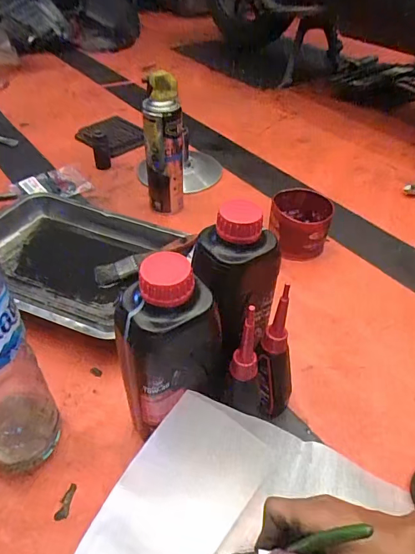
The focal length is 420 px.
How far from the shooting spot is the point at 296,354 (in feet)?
1.84

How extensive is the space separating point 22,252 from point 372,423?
59.9 centimetres

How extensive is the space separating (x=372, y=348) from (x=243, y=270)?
0.28 m

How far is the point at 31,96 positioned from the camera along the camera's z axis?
122.7 centimetres

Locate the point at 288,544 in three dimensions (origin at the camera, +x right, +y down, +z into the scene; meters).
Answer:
(0.065, 0.215, 0.339)

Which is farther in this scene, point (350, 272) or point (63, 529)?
point (350, 272)

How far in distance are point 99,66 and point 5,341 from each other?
1.55 metres

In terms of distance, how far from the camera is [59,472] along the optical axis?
0.45m

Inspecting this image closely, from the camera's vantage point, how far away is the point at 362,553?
30.5 cm

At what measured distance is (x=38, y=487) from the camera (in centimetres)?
43.9

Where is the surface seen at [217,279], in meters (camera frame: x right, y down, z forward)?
(0.009, 0.002, 0.411)

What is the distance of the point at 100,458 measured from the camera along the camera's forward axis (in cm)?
46.6

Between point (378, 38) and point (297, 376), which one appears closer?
point (297, 376)

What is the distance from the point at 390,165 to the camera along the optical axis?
39.24 inches

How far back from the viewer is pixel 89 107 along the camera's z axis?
123.3 cm

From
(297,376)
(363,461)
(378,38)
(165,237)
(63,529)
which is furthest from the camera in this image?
(378,38)

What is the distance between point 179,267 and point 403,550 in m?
0.26

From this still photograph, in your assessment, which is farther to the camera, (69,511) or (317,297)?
(317,297)

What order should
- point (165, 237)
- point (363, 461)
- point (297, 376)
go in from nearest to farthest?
point (363, 461) → point (297, 376) → point (165, 237)

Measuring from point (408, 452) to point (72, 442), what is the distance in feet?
1.24

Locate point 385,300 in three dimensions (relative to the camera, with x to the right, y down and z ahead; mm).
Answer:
(273, 36, 644)

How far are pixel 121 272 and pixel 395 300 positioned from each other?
0.43 m

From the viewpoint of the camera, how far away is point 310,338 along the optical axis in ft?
1.92
